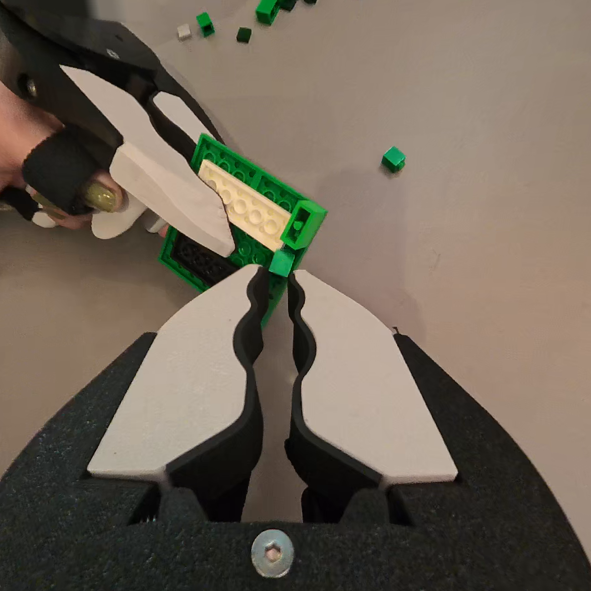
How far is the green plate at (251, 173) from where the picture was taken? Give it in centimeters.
14.9 cm

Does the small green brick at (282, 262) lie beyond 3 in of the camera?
yes

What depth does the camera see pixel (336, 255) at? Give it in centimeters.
20.7 cm

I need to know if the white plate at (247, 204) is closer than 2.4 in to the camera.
no

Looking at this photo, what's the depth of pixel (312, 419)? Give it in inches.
2.8 in

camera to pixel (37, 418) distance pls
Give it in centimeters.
20.5 cm

